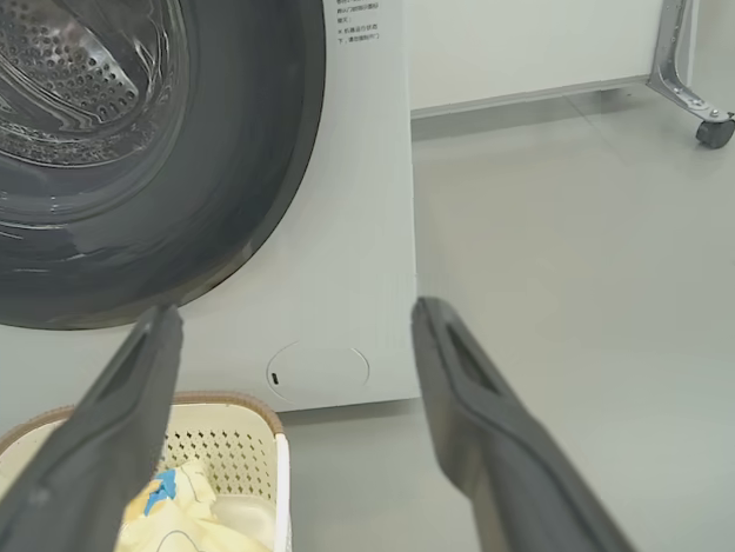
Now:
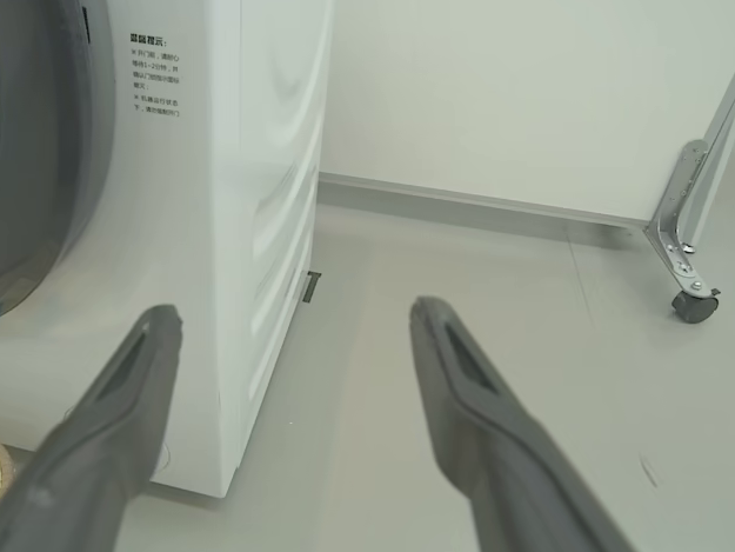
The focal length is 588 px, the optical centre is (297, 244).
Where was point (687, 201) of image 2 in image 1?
[678, 46]
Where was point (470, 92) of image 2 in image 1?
[470, 0]
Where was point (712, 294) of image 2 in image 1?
[729, 117]
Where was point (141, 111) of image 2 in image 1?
[344, 43]
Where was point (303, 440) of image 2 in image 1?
hidden
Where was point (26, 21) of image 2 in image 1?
out of view
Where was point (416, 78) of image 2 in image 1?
[419, 1]
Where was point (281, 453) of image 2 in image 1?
hidden
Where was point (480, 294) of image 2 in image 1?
[533, 178]
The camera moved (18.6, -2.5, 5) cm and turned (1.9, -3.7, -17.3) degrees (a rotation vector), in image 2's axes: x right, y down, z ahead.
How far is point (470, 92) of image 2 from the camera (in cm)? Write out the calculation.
Match in image 1: (470, 0)
Lens distortion: small
Without the rotation = (470, 0) rotated by (-1.9, 3.7, 17.3) degrees = (573, 85)
Shift in x = 573 - 470 = 103 px
Pixels from centre = 573 - 297 = 276 px
Depth = (focal length * move right - pixels from centre * move ahead) / shift = (588 * 18.6 - 276 * 5) / 103 = (10936.8 - 1380) / 103 = 9556.8 / 103 = 92.8 cm
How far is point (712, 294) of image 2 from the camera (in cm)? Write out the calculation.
Match in image 1: (729, 117)
Lens distortion: too large to triangulate
Depth ≈ 85.8 cm
